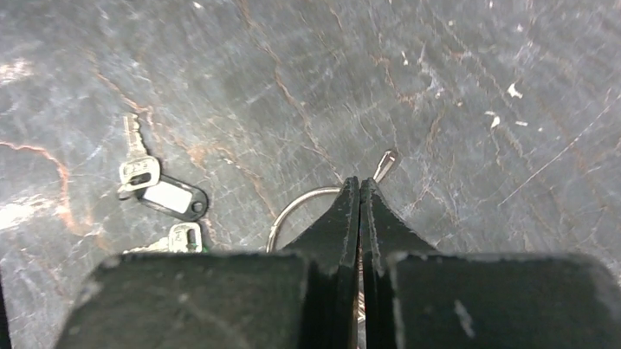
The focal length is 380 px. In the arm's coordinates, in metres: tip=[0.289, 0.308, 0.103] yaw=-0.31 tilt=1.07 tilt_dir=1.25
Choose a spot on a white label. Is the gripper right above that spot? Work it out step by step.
White label: at (163, 193)
Spot straight below the gripper: (357, 195)
Offset right in the image ≈ -0.124 m
Offset up in the image ≈ 0.000 m
Image right, in the arm's axes = (cos(yaw), sin(yaw)) = (cos(-0.31), sin(-0.31)) = (0.952, -0.305)
Image up, in the arm's axes = (-sin(yaw), cos(yaw)) = (0.305, 0.952)
Move = offset right × image right + offset up × image up = -0.124 × (0.952, -0.305) + 0.000 × (0.305, 0.952) = (-0.118, 0.038) m
Goal = tip + move = (0.289, 0.308) + (-0.118, 0.038) = (0.171, 0.346) m
Length of the move = √((-0.118)² + 0.038²) = 0.124 m
Lined up (within 0.02 m)? 0.124 ≥ 0.02, so no
